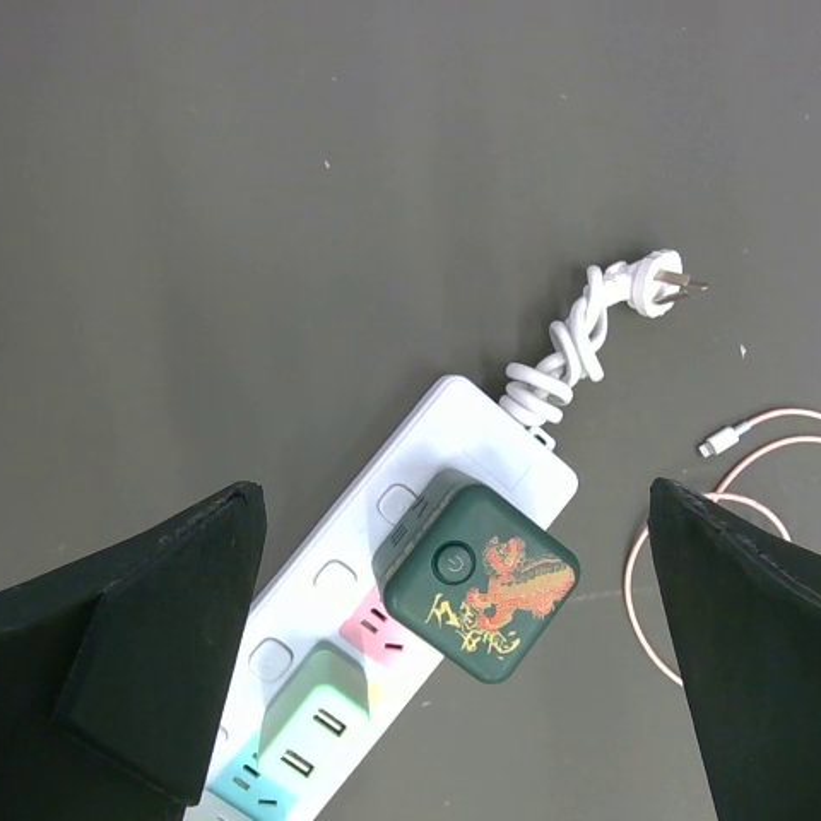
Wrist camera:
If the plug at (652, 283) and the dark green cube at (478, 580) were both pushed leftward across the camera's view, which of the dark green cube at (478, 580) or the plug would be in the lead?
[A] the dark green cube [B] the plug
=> [A] the dark green cube
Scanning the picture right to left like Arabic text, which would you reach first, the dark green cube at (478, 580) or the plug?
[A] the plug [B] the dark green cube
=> [A] the plug
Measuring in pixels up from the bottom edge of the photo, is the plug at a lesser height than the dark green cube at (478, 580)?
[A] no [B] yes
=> [A] no
